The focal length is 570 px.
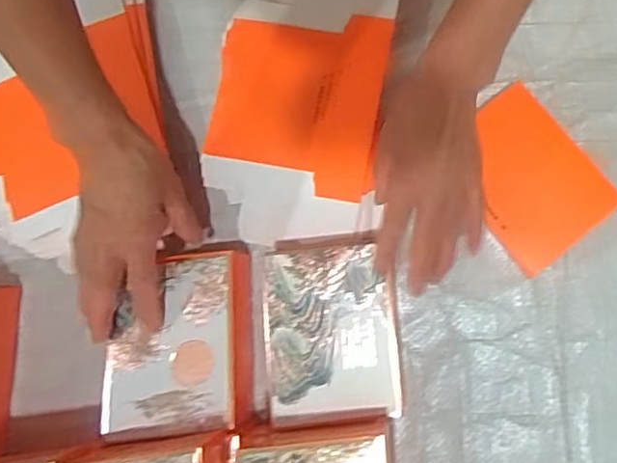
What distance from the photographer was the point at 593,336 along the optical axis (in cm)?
46.0

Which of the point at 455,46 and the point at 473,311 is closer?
the point at 455,46

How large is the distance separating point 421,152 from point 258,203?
185 mm

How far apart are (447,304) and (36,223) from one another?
35.8 centimetres

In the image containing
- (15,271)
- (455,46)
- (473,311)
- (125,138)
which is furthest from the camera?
(15,271)

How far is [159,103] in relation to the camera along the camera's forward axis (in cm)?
54.9

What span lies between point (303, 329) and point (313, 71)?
8.70 inches

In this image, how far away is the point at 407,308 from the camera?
1.612 feet

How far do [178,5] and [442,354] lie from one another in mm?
409

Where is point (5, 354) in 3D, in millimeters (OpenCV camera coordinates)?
(-235, 91, 555)

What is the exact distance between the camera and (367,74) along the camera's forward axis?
49.6cm

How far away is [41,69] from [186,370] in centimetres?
23.7

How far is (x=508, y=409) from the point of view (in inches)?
18.48

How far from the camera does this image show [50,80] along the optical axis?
41.2cm

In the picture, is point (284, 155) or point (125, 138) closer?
point (125, 138)

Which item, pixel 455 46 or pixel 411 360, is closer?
pixel 455 46

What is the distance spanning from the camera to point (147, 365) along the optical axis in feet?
1.61

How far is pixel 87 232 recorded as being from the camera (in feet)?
1.57

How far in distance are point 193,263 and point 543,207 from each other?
0.28 metres

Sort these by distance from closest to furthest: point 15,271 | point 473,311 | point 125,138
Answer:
point 125,138, point 473,311, point 15,271

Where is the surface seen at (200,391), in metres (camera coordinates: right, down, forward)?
(-0.073, 0.113, 0.479)

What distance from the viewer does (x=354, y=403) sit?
0.45m

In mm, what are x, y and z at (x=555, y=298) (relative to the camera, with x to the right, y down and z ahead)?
(211, 58, 468)
